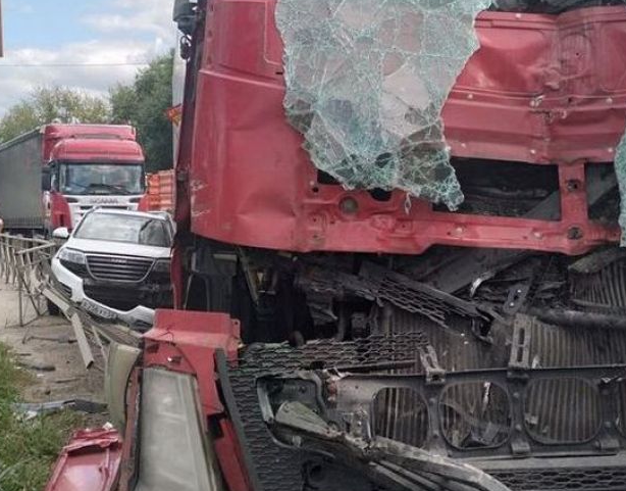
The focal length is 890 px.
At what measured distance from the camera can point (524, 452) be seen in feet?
7.75

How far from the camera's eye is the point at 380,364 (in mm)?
2531

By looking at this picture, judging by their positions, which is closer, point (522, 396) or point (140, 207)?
point (522, 396)

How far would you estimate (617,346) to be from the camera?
272cm

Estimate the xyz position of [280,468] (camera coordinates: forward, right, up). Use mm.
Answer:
(2386, -81, -579)

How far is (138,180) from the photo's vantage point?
854 inches

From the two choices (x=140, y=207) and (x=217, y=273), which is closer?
(x=217, y=273)

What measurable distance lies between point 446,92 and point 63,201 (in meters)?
18.7

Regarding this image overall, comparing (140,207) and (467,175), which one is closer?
(467,175)

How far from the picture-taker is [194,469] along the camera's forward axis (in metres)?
2.47

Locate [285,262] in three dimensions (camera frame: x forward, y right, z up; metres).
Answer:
(2.82, -0.08, -0.05)

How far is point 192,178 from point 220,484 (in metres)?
0.94

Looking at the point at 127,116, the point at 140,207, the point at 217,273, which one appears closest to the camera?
the point at 217,273

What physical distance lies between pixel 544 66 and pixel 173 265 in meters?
1.58

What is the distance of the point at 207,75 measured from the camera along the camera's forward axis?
107 inches

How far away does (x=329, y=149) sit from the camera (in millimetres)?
2624

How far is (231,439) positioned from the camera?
2452mm

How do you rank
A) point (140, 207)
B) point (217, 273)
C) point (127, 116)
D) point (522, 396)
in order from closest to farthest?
point (522, 396)
point (217, 273)
point (140, 207)
point (127, 116)

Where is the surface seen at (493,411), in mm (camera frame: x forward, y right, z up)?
(2537, 515, -471)

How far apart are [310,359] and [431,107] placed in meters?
0.83

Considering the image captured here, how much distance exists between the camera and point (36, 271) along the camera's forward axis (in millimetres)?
11069

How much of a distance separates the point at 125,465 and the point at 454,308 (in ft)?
3.48

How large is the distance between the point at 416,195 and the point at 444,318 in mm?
392
